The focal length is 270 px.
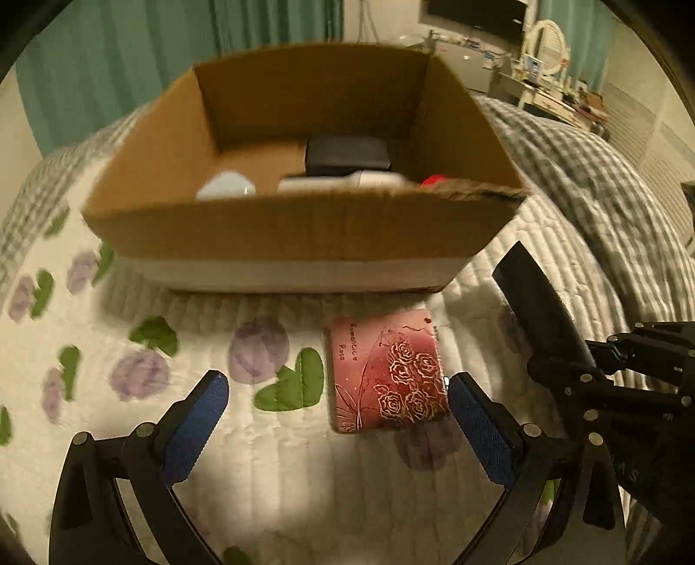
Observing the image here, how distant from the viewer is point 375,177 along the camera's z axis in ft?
0.544

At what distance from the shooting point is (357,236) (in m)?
0.108

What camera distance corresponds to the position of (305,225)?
10.0cm

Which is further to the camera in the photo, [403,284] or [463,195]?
[403,284]

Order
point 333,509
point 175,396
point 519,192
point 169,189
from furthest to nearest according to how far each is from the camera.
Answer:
point 169,189, point 175,396, point 333,509, point 519,192

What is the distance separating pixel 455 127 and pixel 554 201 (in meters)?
0.151

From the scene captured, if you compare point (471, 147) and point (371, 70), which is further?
point (371, 70)

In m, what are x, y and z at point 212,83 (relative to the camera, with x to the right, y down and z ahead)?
(-0.116, -0.199, 0.169)

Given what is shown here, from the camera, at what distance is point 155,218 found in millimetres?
90

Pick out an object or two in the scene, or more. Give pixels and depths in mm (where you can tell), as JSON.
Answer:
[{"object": "black case", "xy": [348, 154], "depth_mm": 184}, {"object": "open cardboard box", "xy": [296, 230], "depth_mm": 102}, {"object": "white bottle", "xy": [343, 180]}]

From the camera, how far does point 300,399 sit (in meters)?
0.146

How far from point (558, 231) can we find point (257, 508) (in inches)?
11.87

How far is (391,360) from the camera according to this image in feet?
0.507

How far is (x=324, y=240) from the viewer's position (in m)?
0.110

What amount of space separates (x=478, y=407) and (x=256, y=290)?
0.137 meters

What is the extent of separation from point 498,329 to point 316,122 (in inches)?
9.85

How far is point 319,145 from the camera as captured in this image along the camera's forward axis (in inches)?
7.37

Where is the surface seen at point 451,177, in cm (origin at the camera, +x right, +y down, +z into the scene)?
(7.9, -8.3, 16.0)
